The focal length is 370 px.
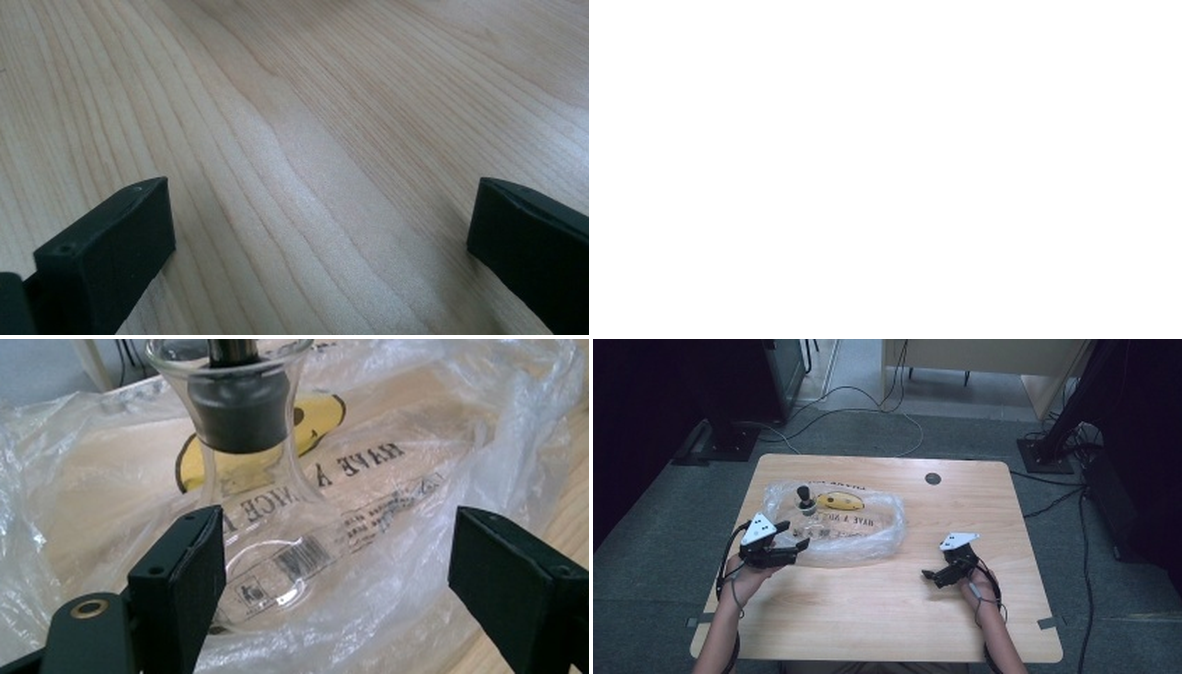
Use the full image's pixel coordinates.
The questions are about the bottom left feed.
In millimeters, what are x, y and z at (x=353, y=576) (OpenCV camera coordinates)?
(27, 32, 168)

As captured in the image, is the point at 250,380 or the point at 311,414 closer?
the point at 250,380

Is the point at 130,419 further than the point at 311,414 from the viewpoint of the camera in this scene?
No

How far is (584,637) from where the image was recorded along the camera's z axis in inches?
2.52

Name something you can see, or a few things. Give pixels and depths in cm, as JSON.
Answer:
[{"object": "flask", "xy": [243, 464], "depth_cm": 13.9}, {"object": "matt dark stopper", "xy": [238, 411], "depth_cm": 11.9}, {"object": "bag", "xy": [470, 399], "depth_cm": 29.3}]

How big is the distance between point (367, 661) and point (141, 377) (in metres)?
1.75

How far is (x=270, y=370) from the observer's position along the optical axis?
0.11 m

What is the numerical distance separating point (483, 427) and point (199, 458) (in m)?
0.21

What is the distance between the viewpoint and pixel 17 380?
5.714 feet

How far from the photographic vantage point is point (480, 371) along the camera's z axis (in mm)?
273

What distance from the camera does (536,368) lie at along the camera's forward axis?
23.1 centimetres

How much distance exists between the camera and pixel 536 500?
219mm

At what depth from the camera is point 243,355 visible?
0.12 m

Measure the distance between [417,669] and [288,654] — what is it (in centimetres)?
7.5

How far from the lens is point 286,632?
13.6 cm

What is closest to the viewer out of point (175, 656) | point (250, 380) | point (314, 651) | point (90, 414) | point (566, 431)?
point (175, 656)

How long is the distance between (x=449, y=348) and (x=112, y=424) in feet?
0.79

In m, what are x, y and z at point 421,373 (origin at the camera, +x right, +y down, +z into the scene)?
(0.103, -0.107, 0.294)
